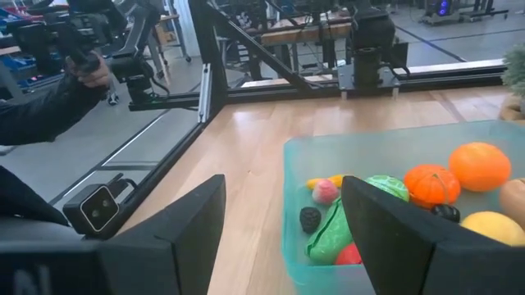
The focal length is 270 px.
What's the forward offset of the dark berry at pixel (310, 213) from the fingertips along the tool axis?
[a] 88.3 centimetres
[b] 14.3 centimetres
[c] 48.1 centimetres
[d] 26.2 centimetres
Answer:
b
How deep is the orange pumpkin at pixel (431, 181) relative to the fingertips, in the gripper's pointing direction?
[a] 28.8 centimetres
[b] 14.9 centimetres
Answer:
b
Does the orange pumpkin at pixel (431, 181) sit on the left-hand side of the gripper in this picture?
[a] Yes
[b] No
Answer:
b
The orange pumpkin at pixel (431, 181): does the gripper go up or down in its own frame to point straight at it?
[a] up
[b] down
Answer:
b
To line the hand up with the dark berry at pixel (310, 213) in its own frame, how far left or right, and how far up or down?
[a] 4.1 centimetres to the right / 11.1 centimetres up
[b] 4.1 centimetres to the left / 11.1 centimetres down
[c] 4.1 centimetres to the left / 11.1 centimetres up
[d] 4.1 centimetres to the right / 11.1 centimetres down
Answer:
d
